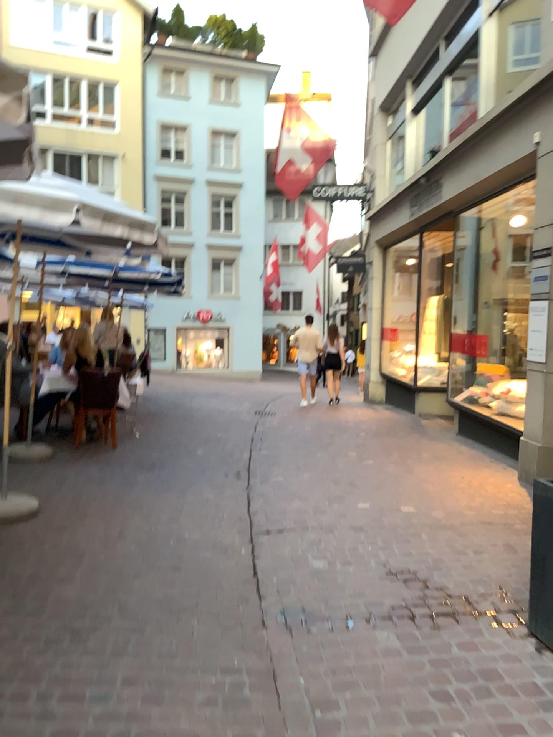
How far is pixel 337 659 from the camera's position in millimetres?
2574

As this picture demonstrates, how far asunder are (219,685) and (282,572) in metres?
1.14

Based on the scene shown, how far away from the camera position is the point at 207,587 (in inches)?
128

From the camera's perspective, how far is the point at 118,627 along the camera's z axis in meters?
2.76

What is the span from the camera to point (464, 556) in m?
3.68

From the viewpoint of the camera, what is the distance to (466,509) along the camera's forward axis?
15.0ft

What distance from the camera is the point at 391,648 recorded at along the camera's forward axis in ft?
8.74

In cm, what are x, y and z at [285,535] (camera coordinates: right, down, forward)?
(7, 116, 408)

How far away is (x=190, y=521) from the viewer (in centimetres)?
431

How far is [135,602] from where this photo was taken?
3.02m

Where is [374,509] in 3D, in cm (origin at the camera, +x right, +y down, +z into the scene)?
(74, 112, 461)

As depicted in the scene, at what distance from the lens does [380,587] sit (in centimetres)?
327

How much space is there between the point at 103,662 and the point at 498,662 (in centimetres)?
162

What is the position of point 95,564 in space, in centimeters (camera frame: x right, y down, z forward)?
(-101, 114, 345)
